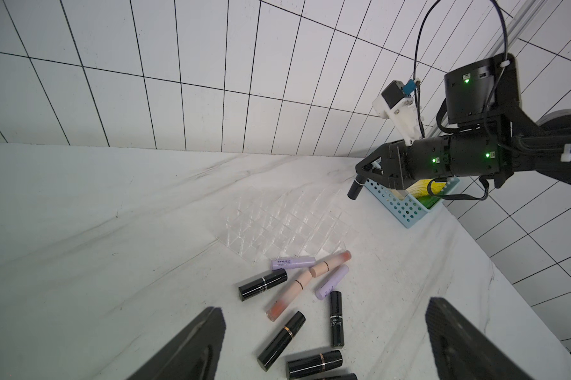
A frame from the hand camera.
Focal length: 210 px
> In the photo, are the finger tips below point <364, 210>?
yes
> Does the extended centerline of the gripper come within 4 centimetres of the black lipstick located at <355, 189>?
no
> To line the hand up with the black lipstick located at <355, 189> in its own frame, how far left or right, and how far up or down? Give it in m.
right by 0.071 metres / down by 0.070 metres
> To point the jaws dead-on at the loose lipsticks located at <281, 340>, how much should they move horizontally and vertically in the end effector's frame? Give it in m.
left by 0.043 metres / down by 0.215 metres
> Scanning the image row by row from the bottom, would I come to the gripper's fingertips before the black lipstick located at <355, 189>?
yes
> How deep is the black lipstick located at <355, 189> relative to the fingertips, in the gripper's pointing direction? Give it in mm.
259 millimetres
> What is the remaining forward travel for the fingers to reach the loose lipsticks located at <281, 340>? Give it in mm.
115 millimetres
